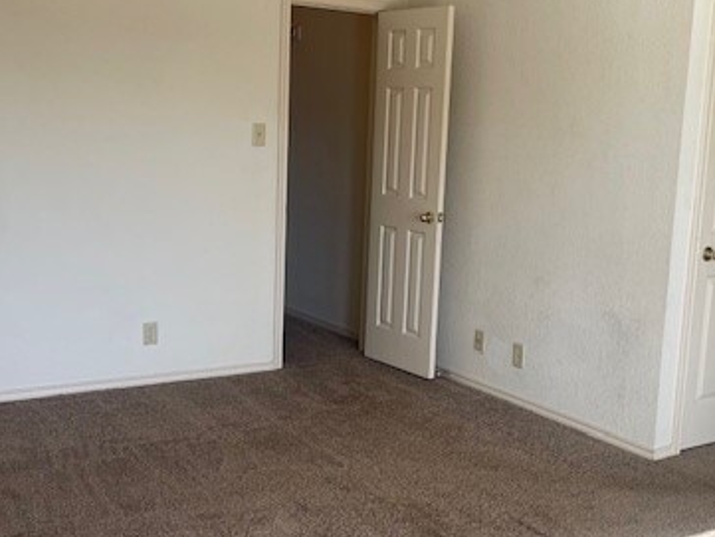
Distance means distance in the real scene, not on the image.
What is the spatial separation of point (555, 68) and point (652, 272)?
109 cm

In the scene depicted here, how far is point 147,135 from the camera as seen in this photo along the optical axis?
4567 millimetres

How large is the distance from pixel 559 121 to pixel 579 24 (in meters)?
0.44

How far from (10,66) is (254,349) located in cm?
190

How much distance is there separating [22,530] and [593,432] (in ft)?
8.09

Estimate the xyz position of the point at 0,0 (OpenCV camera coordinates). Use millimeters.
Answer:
(-1579, -1185, 4133)

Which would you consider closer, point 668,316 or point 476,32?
point 668,316

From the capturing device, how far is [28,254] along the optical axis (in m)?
4.36

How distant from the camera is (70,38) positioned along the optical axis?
14.1 ft

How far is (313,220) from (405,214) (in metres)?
1.43

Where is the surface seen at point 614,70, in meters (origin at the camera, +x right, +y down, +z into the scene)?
(1.13, -0.87, 4.01)

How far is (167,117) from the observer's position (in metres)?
4.60

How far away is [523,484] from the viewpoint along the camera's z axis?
3622 mm

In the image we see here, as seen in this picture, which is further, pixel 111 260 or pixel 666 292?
pixel 111 260

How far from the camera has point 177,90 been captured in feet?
15.1

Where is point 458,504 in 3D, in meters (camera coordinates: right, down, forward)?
(0.38, 0.88, 3.42)

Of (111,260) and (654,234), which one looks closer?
(654,234)

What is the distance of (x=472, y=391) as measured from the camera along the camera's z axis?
191 inches

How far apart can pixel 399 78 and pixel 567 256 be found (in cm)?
146

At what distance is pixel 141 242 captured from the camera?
4636mm

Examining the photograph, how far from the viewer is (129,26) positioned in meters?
4.44
